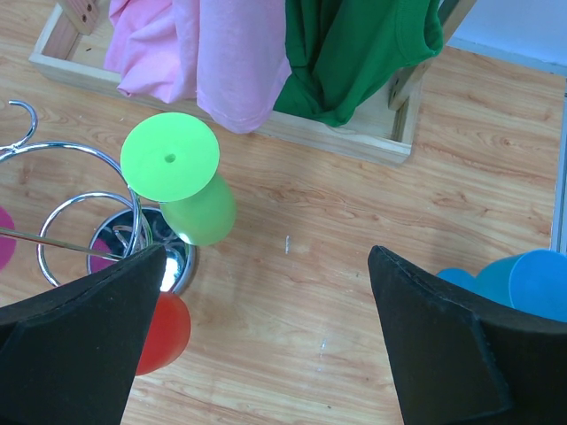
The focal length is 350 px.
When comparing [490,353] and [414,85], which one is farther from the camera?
[414,85]

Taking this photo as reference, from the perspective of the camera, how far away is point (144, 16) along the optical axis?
55.7cm

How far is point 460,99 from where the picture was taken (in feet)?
1.853

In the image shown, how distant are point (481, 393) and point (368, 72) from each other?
347 millimetres

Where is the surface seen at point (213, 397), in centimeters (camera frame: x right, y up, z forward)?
(-8.7, -24.3, 44.3)

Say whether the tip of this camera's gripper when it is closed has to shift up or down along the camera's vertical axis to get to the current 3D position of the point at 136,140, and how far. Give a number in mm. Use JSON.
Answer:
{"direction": "up", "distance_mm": 74}

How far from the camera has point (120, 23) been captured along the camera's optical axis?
0.548 m

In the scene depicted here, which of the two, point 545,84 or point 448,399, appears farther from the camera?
point 545,84

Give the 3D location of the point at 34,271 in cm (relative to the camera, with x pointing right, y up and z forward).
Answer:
(-34.3, -8.5, 47.4)

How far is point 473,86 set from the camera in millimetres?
572

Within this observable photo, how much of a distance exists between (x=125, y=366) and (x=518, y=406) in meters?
0.107

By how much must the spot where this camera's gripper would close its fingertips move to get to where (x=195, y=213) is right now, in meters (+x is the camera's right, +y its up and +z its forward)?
(-0.078, 0.016, 0.190)

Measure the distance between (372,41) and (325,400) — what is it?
42.8 centimetres

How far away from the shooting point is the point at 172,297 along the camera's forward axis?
35.2cm

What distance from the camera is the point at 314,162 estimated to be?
52.9 cm

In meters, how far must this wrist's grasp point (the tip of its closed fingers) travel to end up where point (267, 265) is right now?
0.344

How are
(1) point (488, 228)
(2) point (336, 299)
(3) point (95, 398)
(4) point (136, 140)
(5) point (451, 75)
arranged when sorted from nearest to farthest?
(3) point (95, 398), (4) point (136, 140), (2) point (336, 299), (1) point (488, 228), (5) point (451, 75)

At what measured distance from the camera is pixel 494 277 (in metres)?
0.351

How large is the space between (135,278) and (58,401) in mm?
45

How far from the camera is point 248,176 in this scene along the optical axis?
519 mm

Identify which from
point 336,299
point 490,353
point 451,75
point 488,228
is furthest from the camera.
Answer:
point 451,75

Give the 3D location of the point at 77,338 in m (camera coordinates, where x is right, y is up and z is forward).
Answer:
(-0.051, -0.032, 0.086)

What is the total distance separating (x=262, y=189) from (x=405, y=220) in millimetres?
216

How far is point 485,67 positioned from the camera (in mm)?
582

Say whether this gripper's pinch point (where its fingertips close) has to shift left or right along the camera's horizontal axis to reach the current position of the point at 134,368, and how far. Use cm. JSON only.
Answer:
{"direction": "left", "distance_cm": 4.5}

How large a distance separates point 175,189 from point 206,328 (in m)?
0.270
